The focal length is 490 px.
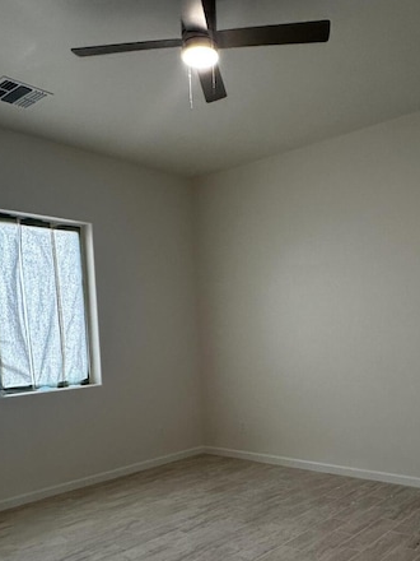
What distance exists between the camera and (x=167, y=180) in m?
5.64

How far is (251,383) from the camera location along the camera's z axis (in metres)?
5.13

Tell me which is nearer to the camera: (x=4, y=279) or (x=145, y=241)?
(x=4, y=279)

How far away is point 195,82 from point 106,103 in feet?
2.42

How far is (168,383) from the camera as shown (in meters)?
5.30

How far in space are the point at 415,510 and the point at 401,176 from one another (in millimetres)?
2663

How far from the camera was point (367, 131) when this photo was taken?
175 inches

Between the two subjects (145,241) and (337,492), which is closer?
(337,492)

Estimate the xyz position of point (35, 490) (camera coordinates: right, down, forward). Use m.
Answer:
(-1.51, 1.82, 4.08)

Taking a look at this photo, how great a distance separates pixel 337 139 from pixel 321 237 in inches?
33.4

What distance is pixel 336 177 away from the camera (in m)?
4.61

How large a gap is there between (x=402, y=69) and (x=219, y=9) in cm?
132

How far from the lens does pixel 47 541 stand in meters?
3.18

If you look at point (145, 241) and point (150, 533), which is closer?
point (150, 533)

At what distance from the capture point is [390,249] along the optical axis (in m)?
4.18

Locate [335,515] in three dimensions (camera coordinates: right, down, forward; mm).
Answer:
(914, 1709, 3255)

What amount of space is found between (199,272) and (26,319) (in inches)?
80.8

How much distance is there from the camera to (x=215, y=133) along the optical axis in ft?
14.9

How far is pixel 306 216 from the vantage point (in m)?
4.81

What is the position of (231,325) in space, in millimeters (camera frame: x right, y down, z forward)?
(241, 528, 5392)

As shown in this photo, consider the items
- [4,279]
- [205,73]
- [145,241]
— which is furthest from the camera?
[145,241]

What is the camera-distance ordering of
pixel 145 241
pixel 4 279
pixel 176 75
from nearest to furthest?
pixel 176 75
pixel 4 279
pixel 145 241

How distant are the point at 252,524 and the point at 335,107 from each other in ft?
10.5
